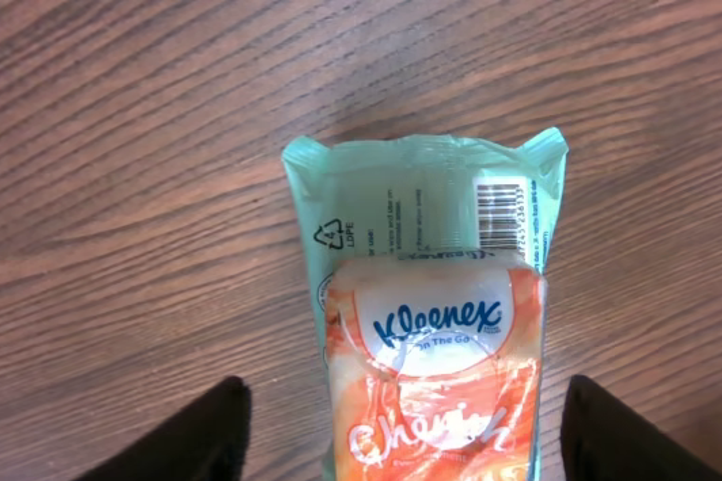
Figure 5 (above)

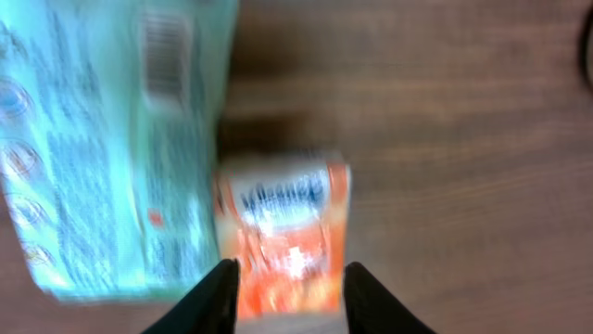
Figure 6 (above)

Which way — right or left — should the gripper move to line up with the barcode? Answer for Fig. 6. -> left
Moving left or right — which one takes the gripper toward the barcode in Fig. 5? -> right
